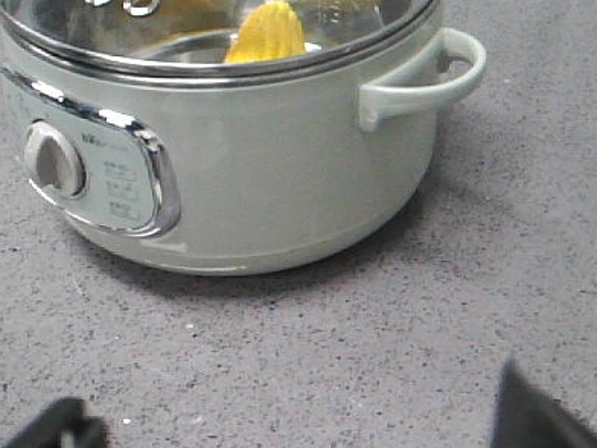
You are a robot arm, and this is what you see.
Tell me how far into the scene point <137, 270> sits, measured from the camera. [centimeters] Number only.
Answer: 42.9
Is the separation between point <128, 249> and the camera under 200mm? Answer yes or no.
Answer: no
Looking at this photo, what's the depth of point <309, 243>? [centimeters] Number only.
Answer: 38.9
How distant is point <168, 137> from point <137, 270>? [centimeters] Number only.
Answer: 11.8
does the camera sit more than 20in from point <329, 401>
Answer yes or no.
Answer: no
